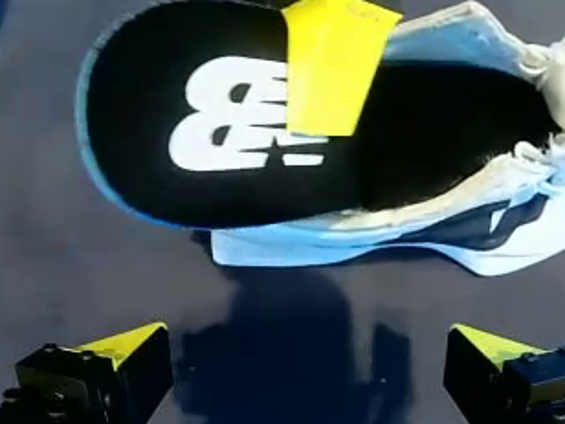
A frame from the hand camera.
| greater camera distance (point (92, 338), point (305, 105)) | Point (92, 338) |
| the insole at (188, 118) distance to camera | 8.5cm |
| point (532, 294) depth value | 20.6cm |
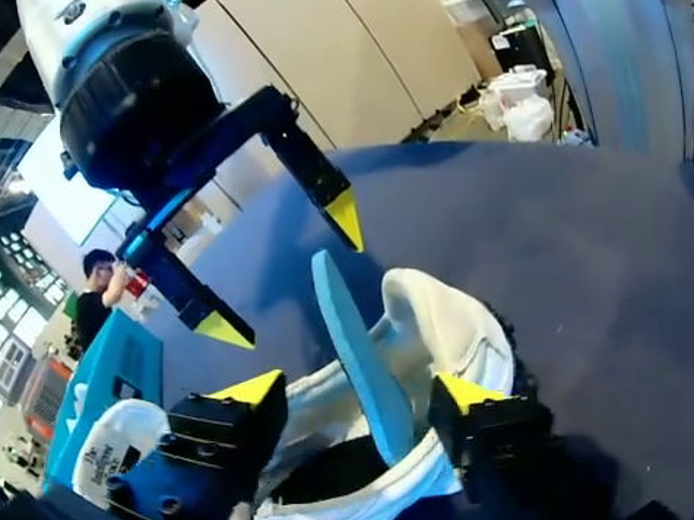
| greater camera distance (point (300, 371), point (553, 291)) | Point (300, 371) |
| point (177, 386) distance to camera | 43.4cm |
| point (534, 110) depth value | 147.7cm |
